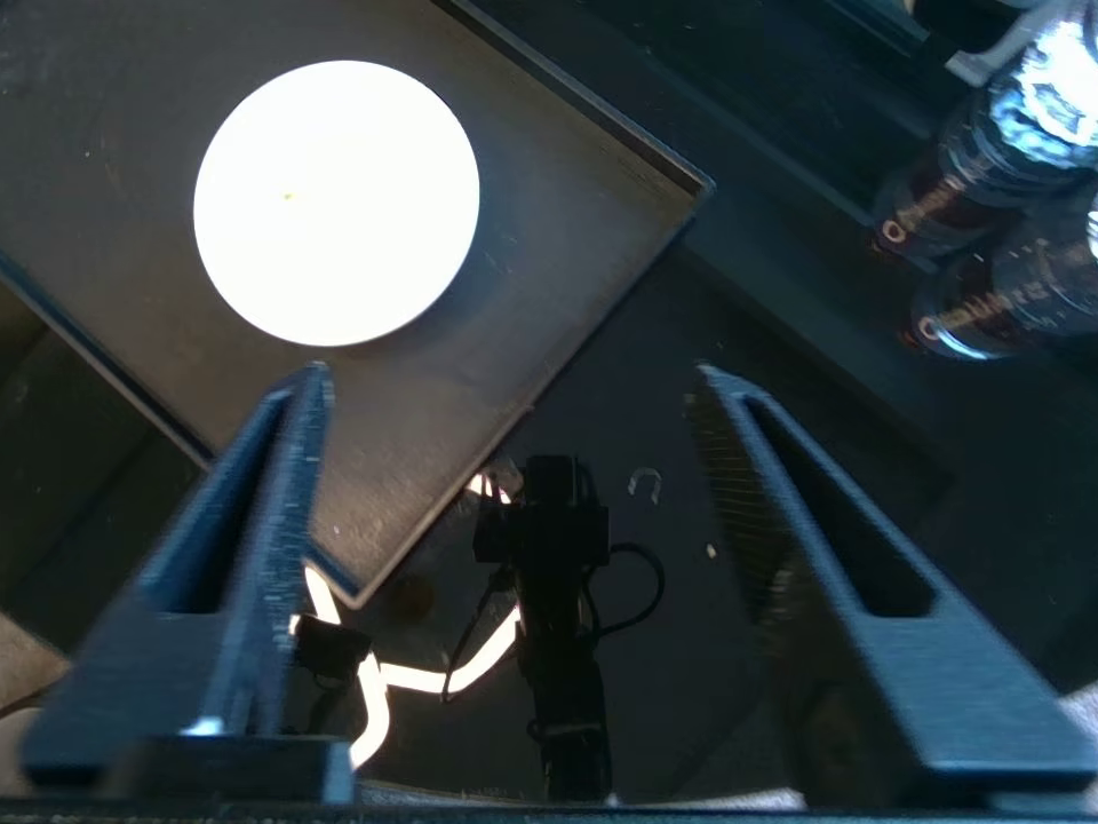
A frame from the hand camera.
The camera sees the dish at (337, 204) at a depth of 0.32 m.
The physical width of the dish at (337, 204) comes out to 0.12 m.
